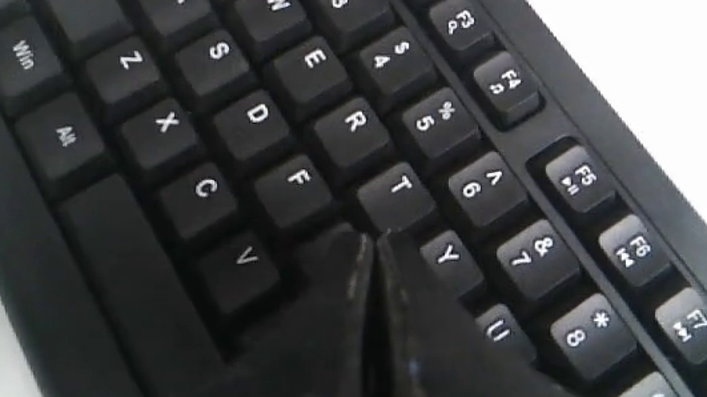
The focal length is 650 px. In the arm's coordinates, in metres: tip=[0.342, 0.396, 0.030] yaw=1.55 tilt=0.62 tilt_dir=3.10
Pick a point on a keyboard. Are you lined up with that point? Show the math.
Keyboard: pixel (276, 40)
Spot straight below the gripper: (368, 314)
Offset right in the picture ~ -0.023 m
Offset up in the picture ~ 0.065 m
Picture right, in the arm's axes = (cos(yaw), sin(yaw)) = (cos(1.55), sin(1.55)) = (0.021, 1.000)
Picture up, in the arm's axes = (-sin(yaw), cos(yaw)) = (-1.000, 0.021)
Move = offset right * picture right + offset up * picture up = -0.023 * (0.021, 1.000) + 0.065 * (-1.000, 0.021) = (-0.065, -0.022) m
Goal = tip + move = (0.342, 0.396) + (-0.065, -0.022) = (0.277, 0.374) m
Length of the move = sqrt((-0.065)**2 + (-0.022)**2) = 0.069 m
Lined up (within 0.02 m)? 0.069 >= 0.02, so no
